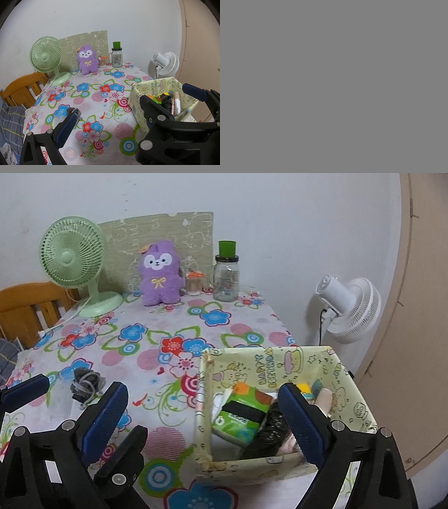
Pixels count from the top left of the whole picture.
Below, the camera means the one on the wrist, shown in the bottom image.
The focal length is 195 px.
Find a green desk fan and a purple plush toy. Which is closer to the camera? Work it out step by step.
Green desk fan: pixel (73, 258), depth: about 41.3 cm
Purple plush toy: pixel (160, 274), depth: about 57.3 cm
Comparison: 41.3 < 57.3
Closer to the camera: green desk fan
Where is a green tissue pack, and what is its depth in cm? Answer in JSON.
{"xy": [244, 414], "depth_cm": 21.3}
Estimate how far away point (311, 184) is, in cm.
50.8
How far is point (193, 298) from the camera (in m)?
0.64
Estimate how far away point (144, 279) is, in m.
0.58
